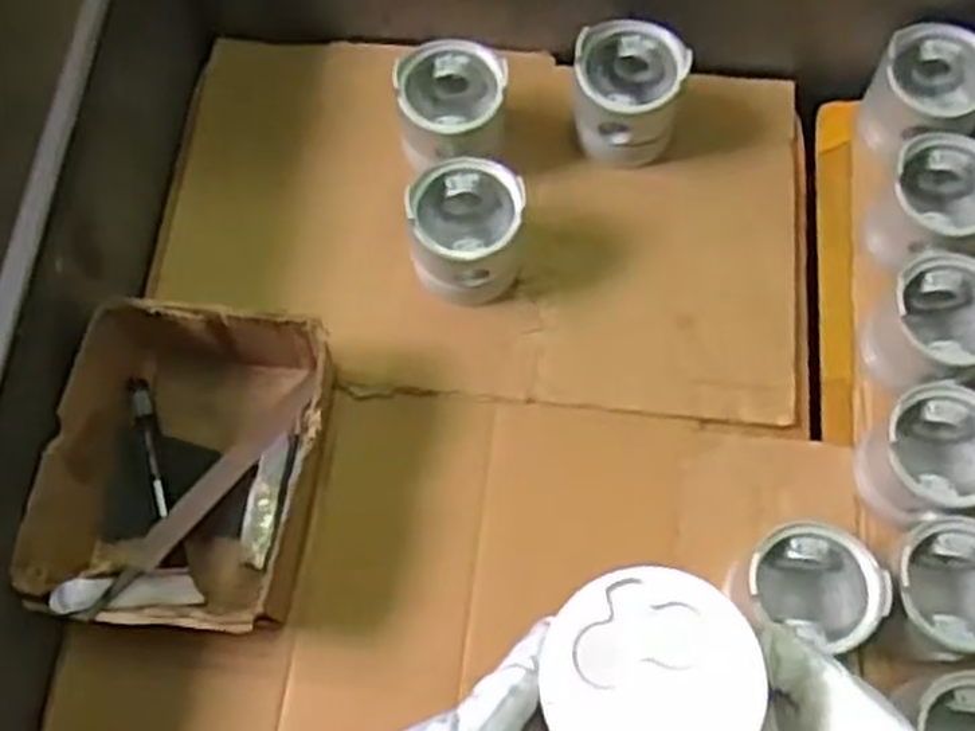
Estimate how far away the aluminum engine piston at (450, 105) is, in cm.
81.9
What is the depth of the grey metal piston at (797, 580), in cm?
67.8
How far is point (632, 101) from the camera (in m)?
0.79
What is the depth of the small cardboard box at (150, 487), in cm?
72.1
